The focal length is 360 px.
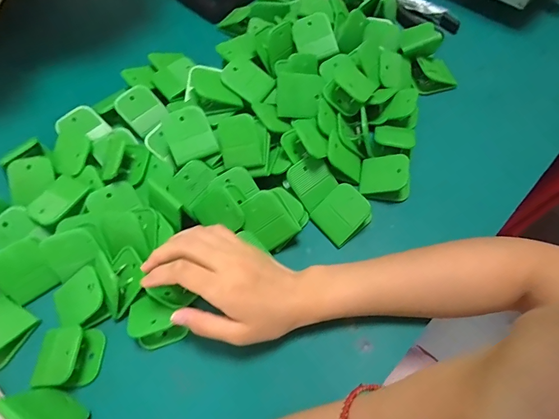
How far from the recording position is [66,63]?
1.835 ft

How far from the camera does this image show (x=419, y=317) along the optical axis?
315 mm

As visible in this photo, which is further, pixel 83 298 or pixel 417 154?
pixel 417 154

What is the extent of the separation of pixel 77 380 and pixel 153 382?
0.218ft

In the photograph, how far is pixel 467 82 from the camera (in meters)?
0.661

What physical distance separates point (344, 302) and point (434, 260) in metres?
0.086

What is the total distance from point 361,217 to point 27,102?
49.7 centimetres

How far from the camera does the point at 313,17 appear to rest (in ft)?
1.415

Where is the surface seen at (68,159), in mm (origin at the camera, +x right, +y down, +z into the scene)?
(-235, -56, 426)

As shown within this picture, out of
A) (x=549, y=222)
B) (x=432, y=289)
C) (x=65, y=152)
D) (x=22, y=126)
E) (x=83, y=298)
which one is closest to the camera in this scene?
(x=432, y=289)

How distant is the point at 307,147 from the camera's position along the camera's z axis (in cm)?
36.5

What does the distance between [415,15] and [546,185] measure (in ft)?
1.778

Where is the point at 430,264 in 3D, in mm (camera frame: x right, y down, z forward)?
(130, 47, 298)

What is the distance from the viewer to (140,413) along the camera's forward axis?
1.049 ft

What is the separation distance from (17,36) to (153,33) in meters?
0.191

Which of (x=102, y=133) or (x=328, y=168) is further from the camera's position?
(x=102, y=133)

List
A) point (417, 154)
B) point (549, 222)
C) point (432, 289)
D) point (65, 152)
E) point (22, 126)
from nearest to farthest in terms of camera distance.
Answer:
1. point (432, 289)
2. point (65, 152)
3. point (22, 126)
4. point (417, 154)
5. point (549, 222)

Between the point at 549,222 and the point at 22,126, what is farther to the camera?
the point at 549,222

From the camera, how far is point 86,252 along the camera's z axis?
0.357 m

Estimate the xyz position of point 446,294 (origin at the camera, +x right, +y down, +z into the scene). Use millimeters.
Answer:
(139, 70, 286)

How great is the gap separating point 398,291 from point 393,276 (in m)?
0.013

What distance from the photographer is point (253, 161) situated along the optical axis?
385 mm

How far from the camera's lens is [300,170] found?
37.9 centimetres
